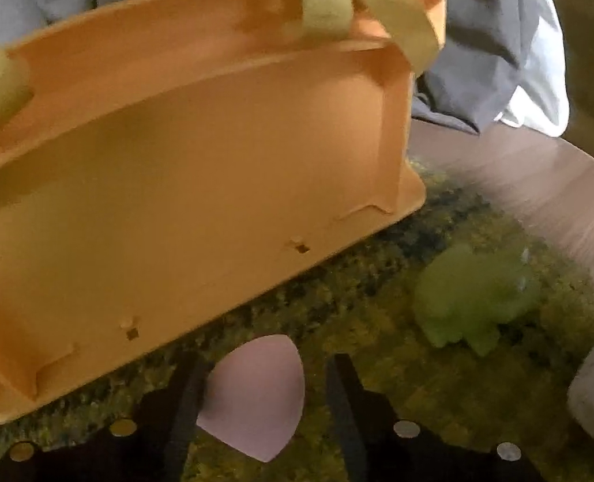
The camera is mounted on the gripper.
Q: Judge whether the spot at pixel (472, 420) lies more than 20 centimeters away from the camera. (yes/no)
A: no
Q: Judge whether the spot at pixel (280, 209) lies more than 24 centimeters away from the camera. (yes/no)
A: no
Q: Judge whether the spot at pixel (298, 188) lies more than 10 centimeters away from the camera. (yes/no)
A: yes
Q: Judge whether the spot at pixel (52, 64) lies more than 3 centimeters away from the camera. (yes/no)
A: yes
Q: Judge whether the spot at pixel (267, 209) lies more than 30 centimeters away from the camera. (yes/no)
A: no
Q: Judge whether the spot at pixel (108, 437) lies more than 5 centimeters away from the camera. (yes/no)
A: yes
